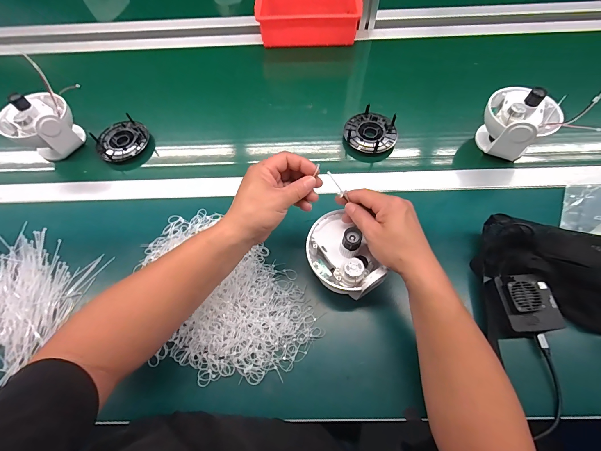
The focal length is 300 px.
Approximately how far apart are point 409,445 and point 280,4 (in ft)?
3.282

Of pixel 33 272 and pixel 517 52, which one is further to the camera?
pixel 517 52

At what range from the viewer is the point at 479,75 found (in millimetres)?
663

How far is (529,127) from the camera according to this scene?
470mm

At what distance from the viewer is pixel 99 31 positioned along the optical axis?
0.775 m

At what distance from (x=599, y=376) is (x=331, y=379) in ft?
1.335

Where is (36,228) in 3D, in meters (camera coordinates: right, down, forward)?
(-0.464, 0.005, 0.519)

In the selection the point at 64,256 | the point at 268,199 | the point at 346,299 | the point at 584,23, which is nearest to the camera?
the point at 268,199

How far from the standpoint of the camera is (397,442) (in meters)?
0.514

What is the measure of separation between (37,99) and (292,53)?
0.549 meters

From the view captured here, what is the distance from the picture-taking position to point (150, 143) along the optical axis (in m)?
0.591

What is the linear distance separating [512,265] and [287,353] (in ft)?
1.139

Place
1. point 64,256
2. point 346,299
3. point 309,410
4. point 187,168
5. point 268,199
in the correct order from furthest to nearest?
point 187,168
point 64,256
point 346,299
point 309,410
point 268,199

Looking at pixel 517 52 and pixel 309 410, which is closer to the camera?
pixel 309 410

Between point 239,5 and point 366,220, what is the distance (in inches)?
41.77

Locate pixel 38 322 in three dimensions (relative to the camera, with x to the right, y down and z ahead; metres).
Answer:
(-0.398, 0.147, 0.449)

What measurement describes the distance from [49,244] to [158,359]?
0.945 feet

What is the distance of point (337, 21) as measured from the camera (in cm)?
67.9

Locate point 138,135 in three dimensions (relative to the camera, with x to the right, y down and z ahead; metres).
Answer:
(-0.325, -0.179, 0.591)

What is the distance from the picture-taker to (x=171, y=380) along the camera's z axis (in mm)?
410

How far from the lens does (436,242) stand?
1.658 feet

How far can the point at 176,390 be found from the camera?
0.405 metres

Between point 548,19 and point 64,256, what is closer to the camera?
point 64,256
